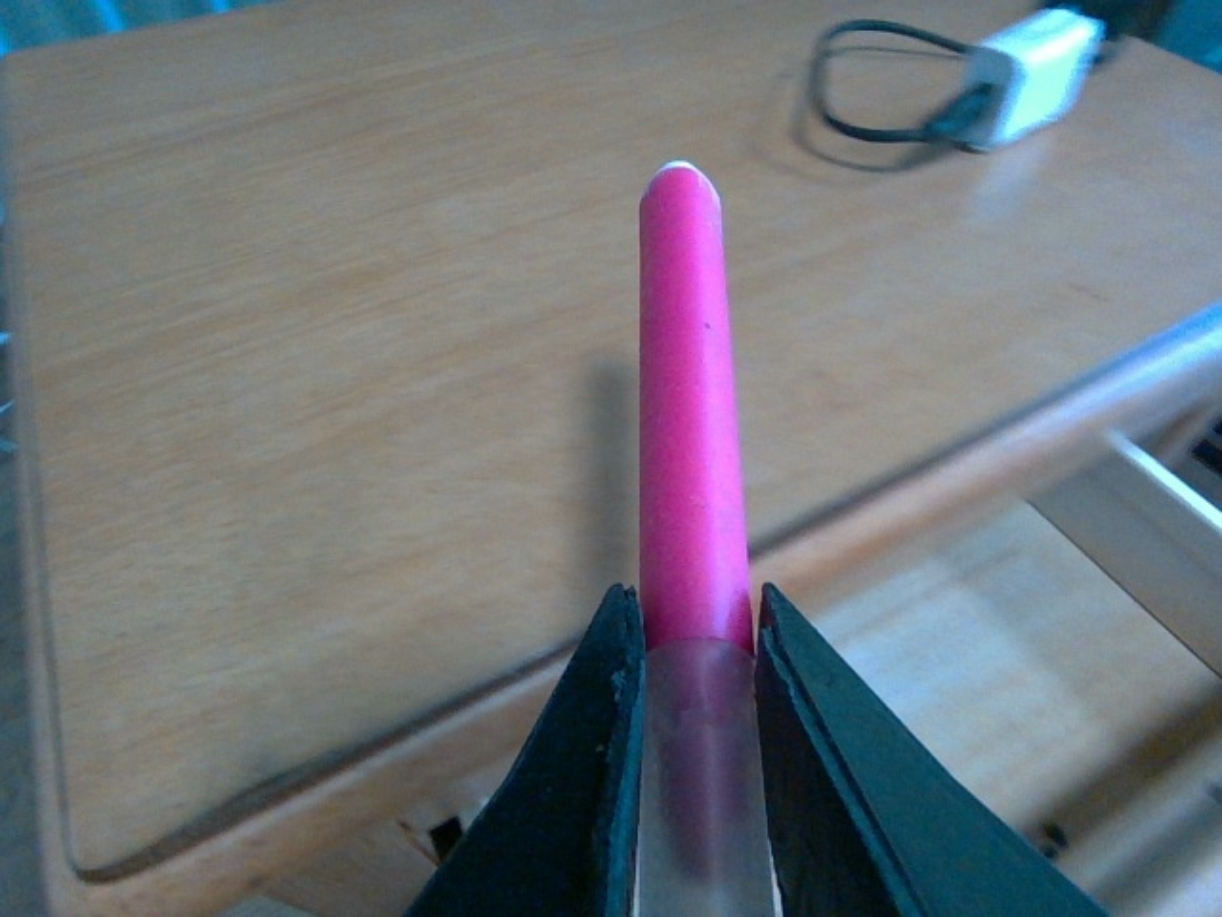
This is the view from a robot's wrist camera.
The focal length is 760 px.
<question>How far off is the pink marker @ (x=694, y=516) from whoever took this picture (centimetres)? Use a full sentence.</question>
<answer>The camera sees the pink marker @ (x=694, y=516) at a depth of 11.2cm.</answer>
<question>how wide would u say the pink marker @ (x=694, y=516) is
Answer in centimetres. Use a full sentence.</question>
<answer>The breadth of the pink marker @ (x=694, y=516) is about 1.6cm.</answer>
